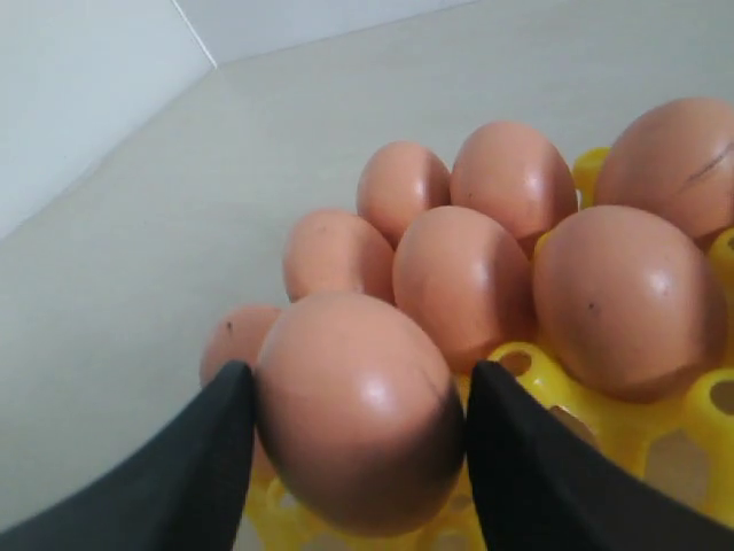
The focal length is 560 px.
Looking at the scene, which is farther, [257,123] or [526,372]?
[257,123]

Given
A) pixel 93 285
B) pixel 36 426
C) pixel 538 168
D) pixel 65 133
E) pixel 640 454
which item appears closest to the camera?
pixel 640 454

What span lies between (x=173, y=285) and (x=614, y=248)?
0.310 m

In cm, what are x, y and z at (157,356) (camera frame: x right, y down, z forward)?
(-11.8, 6.0, 32.4)

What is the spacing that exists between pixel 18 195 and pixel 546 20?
0.580 m

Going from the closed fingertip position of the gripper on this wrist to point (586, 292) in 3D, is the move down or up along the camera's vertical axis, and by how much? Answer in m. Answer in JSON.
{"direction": "up", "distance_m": 0.022}

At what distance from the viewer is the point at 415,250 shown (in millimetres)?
164

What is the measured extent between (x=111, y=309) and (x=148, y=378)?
0.339 ft

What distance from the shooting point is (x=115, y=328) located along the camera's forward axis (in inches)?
14.57

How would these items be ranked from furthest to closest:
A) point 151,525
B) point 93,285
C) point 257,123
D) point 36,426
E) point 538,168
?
point 257,123, point 93,285, point 36,426, point 538,168, point 151,525

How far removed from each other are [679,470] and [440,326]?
0.213 feet

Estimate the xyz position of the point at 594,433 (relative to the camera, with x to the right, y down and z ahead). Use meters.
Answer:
(0.056, 0.044, 0.139)

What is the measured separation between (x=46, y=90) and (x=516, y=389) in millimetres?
707

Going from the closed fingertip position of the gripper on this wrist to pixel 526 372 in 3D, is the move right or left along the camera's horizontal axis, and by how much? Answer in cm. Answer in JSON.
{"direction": "right", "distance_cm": 4.2}

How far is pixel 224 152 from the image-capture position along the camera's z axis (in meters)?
0.538

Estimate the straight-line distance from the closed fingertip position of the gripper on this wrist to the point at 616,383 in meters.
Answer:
0.063

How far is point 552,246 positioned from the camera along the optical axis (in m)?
0.142

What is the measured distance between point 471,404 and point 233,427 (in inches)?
1.82

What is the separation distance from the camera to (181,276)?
0.385 meters

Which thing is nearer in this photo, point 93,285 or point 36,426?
point 36,426

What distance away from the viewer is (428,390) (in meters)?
0.099

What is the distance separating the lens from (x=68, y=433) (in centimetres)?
30.6

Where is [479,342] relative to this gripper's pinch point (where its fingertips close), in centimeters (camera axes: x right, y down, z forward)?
(3.3, -0.6, 4.0)

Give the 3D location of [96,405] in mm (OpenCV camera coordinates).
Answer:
(-148, 85, 314)

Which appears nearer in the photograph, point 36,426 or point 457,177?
point 457,177

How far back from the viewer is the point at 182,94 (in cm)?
78.3

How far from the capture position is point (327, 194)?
0.377m
